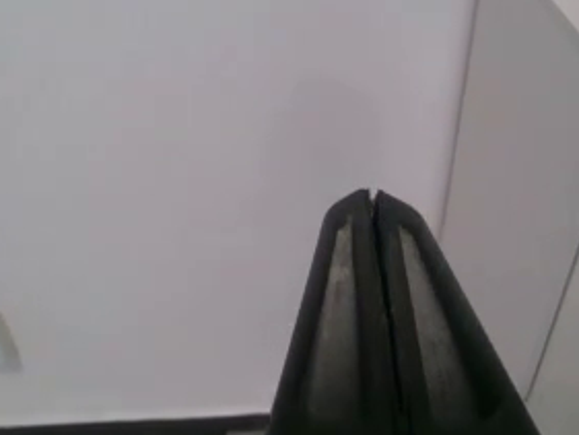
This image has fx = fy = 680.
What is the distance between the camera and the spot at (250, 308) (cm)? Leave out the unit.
87
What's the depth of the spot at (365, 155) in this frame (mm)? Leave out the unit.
720
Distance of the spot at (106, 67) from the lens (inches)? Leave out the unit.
26
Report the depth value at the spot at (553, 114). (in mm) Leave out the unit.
444
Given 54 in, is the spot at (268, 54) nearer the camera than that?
Yes
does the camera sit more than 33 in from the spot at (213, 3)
No
